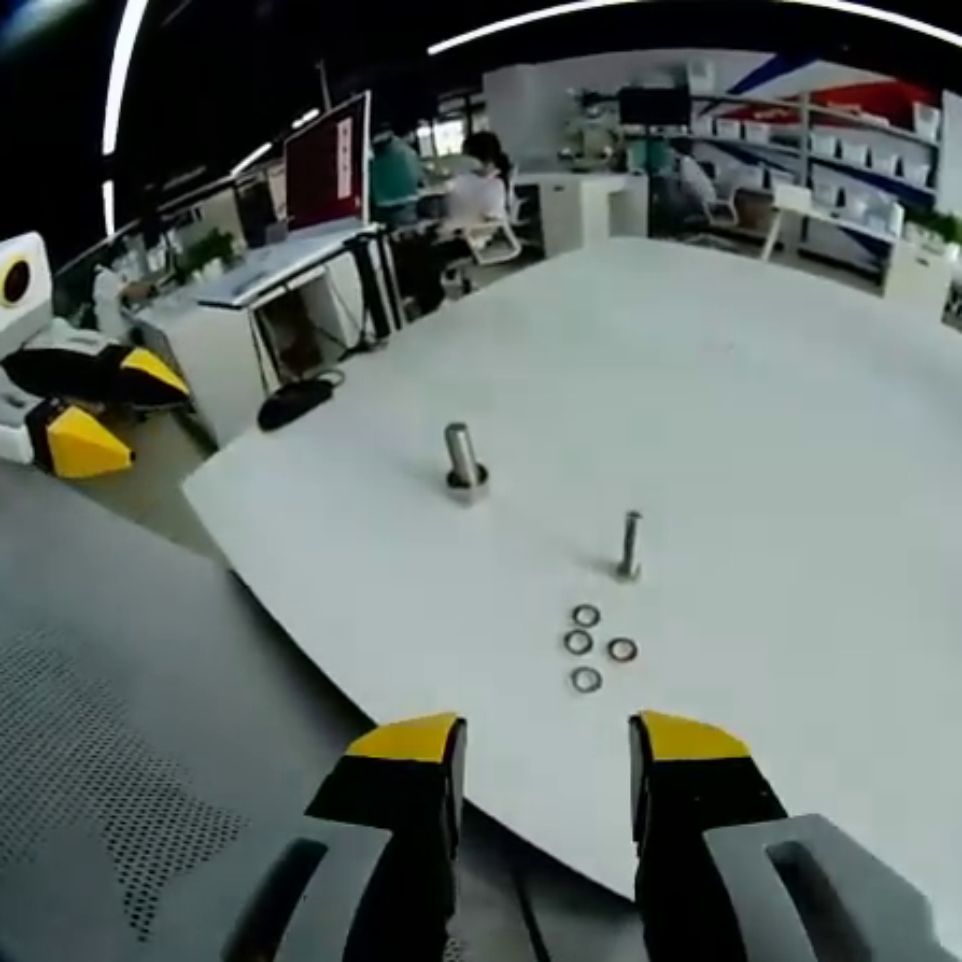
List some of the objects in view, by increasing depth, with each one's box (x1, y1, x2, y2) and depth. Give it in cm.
1. metal ring: [570, 667, 603, 695], 25.5 cm
2. small metal bolt: [616, 510, 641, 581], 29.9 cm
3. computer monitor: [284, 93, 370, 230], 56.0 cm
4. white desk: [131, 226, 402, 445], 149.3 cm
5. white desk: [514, 172, 648, 258], 291.1 cm

